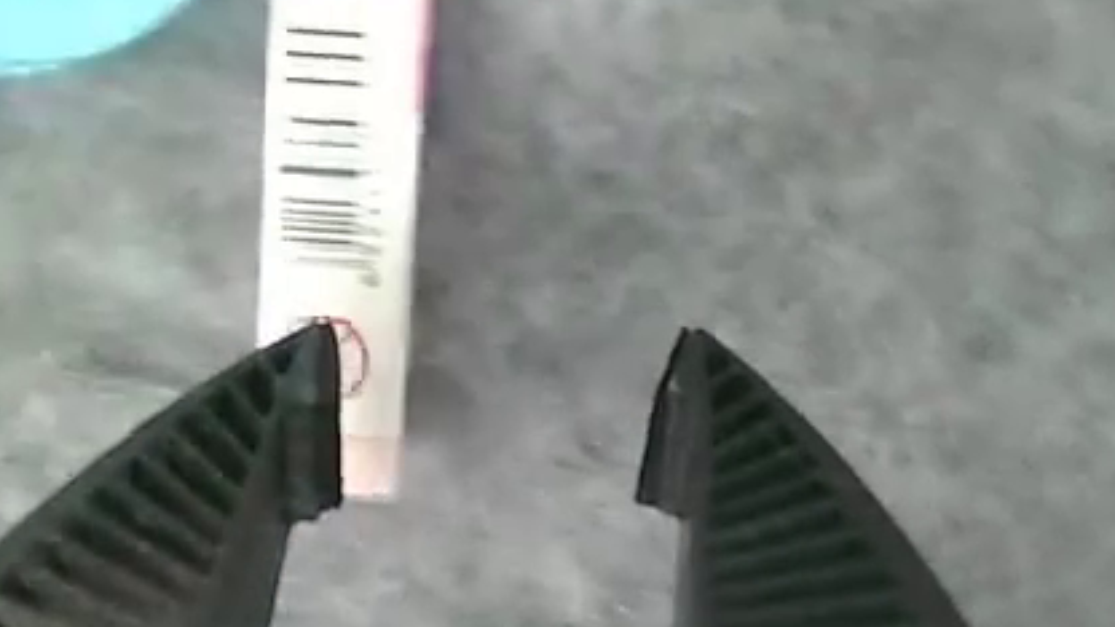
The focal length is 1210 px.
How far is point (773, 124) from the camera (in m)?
0.14
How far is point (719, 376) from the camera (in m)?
0.12
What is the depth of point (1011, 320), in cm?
14.7
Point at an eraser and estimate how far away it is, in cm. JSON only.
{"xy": [352, 162], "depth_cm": 13.2}
